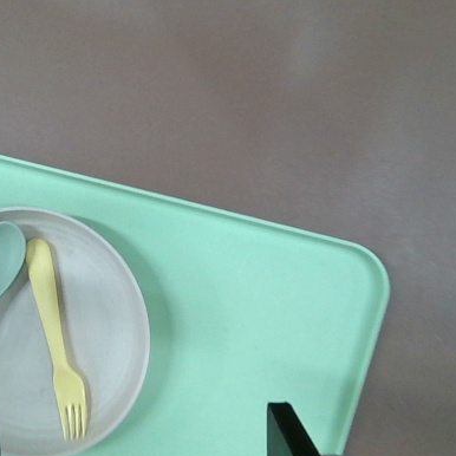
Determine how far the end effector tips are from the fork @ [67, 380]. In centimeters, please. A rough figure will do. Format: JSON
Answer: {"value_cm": 22}
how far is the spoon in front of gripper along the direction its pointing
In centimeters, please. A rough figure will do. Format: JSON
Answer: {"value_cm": 21}
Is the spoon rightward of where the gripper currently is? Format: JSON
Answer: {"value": false}
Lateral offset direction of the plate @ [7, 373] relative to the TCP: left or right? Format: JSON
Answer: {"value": "left"}
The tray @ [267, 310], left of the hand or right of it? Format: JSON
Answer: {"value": "right"}
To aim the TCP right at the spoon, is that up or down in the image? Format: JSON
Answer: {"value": "up"}
